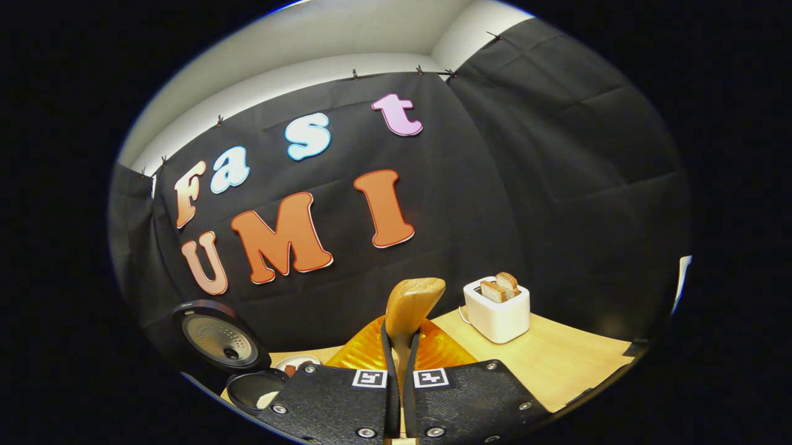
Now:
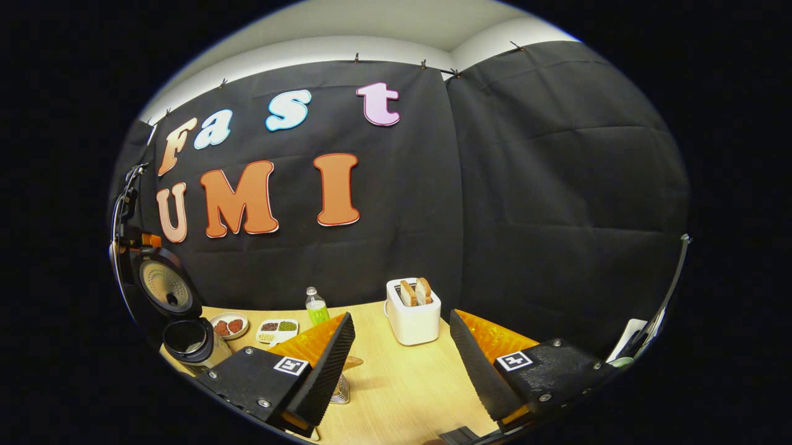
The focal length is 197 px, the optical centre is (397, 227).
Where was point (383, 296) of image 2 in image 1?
[459, 304]
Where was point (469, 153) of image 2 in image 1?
[496, 146]
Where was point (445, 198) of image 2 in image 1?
[489, 194]
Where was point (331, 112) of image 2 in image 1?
[354, 130]
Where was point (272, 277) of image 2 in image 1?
[337, 311]
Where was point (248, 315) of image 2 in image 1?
[317, 354]
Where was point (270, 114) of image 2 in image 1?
[289, 143]
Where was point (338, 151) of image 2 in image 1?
[376, 169]
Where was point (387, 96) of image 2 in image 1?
[403, 106]
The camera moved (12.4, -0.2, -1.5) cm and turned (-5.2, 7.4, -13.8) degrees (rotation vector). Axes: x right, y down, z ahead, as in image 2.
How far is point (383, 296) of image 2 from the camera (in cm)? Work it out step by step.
Same point in image 1: (459, 304)
Lens distortion: too large to triangulate
Depth by eye ~ 81.2 cm
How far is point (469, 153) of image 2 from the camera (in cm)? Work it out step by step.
Same point in image 1: (496, 146)
Lens distortion: too large to triangulate
Depth by eye ~ 79.0 cm
